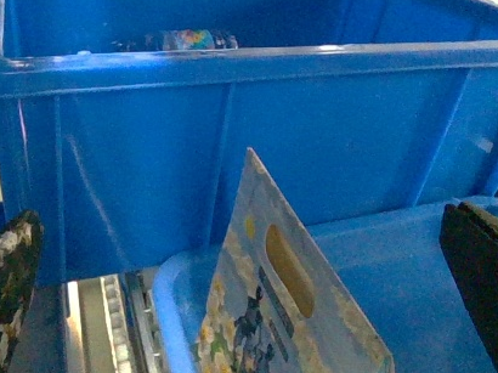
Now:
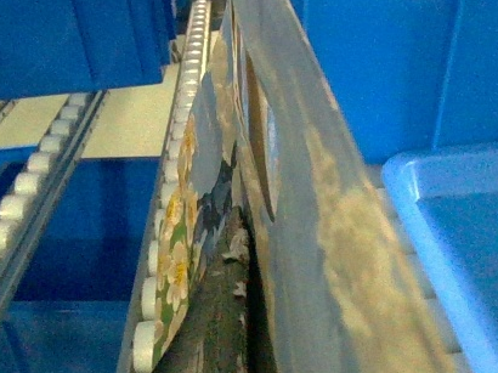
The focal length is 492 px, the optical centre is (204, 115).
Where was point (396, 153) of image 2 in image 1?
[172, 255]
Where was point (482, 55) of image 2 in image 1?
hidden
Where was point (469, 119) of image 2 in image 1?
hidden
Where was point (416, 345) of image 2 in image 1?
on the gripper
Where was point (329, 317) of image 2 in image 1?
on the gripper
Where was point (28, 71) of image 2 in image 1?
out of view
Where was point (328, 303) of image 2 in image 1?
on the gripper
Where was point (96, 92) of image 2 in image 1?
out of view
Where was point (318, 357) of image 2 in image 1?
on the gripper
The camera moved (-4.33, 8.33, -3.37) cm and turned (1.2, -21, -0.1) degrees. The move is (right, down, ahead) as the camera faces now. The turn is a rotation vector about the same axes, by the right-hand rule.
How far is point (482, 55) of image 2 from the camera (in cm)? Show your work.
In image 1: hidden, so can't triangulate
Depth ≈ 33.1 cm
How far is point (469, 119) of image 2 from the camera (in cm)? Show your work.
In image 1: hidden, so can't triangulate
Depth ≈ 35.6 cm
